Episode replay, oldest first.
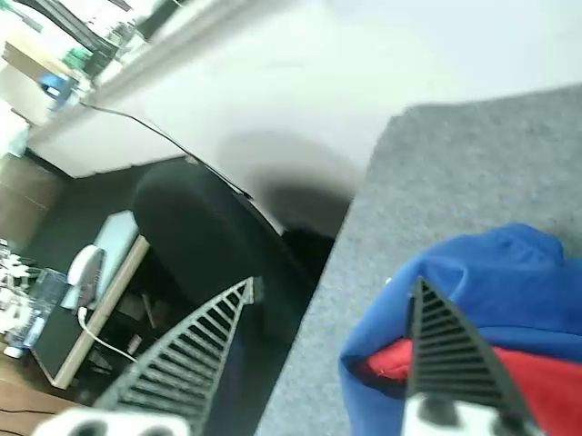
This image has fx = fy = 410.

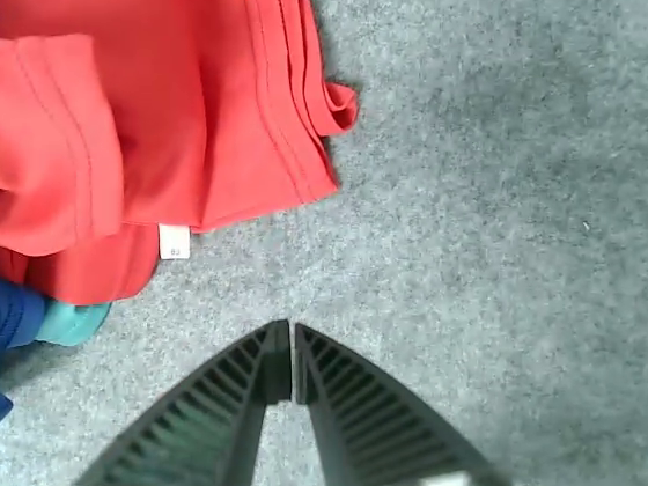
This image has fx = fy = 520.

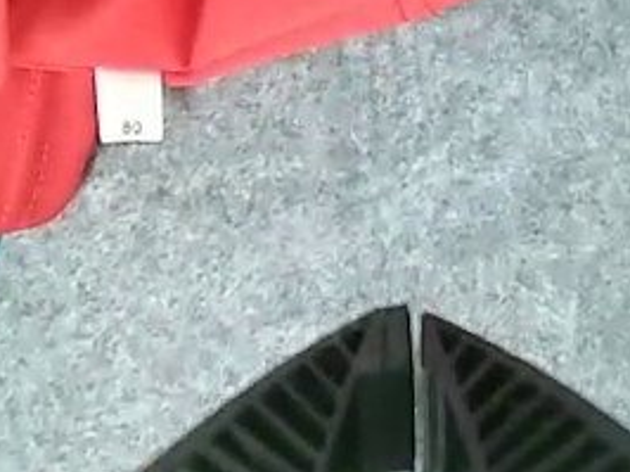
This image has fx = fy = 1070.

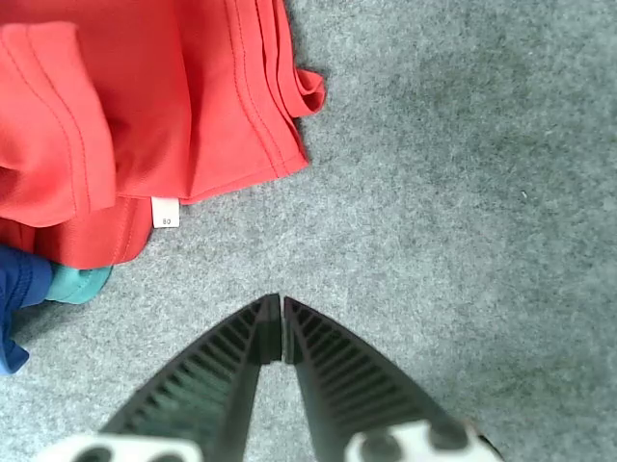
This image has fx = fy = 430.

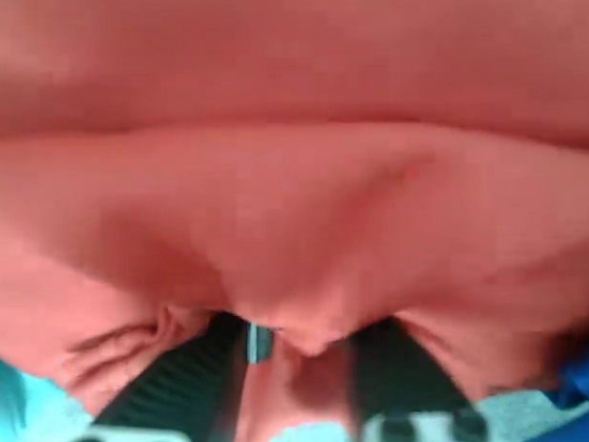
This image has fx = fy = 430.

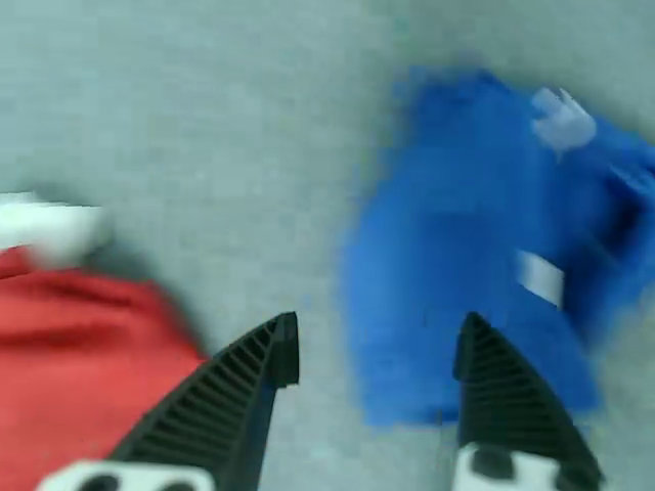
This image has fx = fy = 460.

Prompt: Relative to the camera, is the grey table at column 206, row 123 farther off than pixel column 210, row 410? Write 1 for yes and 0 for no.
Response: 1

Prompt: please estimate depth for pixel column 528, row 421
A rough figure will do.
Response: 9 centimetres

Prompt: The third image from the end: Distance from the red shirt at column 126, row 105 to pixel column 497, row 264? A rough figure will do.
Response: 20 centimetres

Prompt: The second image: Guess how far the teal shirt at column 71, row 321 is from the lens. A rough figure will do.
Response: 24 centimetres

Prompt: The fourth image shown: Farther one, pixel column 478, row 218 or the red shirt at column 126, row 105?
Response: pixel column 478, row 218

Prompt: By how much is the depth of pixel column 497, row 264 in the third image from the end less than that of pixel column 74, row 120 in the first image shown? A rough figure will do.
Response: 94 centimetres

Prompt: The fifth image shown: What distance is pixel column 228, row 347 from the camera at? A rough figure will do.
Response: 11 centimetres

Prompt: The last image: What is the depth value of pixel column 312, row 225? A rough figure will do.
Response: 27 centimetres

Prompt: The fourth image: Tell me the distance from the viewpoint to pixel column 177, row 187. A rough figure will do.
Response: 23 centimetres

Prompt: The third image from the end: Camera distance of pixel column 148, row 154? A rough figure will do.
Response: 21 centimetres

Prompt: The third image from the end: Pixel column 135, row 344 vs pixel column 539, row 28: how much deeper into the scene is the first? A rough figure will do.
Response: 5 centimetres

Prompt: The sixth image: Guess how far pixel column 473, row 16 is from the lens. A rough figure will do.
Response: 26 centimetres

